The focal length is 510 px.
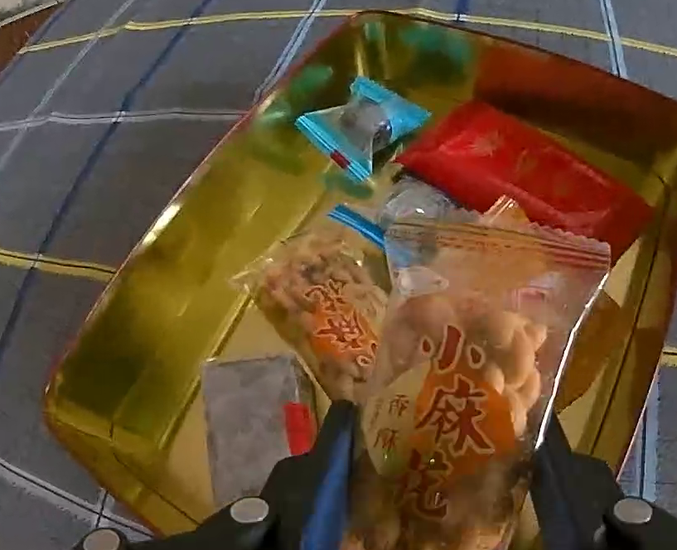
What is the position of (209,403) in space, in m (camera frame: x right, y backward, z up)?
(-0.045, -0.165, -0.043)

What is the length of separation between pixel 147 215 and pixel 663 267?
24.1 cm

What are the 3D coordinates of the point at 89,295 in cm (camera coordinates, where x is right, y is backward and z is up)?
(-12.8, -23.5, -1.0)

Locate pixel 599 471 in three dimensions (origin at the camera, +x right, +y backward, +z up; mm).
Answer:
(47, -79, -37)

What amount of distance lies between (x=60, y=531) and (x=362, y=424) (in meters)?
0.169

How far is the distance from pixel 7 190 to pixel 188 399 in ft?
0.732

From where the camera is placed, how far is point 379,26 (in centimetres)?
23.3

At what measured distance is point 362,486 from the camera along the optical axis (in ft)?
0.330

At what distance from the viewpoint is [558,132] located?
0.229 m

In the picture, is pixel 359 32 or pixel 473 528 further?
pixel 359 32

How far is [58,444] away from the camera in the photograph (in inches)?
7.81

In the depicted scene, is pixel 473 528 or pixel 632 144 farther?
pixel 632 144

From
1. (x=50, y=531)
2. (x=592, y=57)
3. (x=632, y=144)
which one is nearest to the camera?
(x=50, y=531)

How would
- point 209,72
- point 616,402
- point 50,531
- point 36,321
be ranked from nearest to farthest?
point 616,402 → point 50,531 → point 36,321 → point 209,72

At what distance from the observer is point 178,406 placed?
19.8 cm

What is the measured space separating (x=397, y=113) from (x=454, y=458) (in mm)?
179

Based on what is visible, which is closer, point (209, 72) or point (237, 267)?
point (237, 267)

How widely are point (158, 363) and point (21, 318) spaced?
103 mm

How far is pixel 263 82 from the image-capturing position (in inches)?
11.45

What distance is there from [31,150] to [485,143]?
0.305m

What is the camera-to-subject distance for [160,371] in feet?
0.670

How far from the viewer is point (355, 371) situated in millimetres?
170

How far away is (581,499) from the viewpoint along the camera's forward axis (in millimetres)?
74
